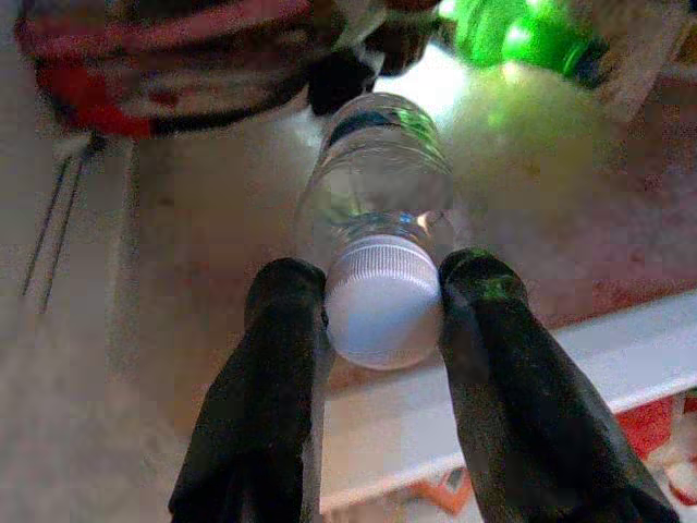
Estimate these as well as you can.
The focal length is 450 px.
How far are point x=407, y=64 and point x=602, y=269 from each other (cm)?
Close to 21.9 cm.

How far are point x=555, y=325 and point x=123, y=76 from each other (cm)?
Close to 25.3 cm.

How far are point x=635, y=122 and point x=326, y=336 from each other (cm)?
Close to 32.8 cm.

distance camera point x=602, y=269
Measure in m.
The camera is 0.224 m from point x=602, y=269.

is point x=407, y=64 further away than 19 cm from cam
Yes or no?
yes

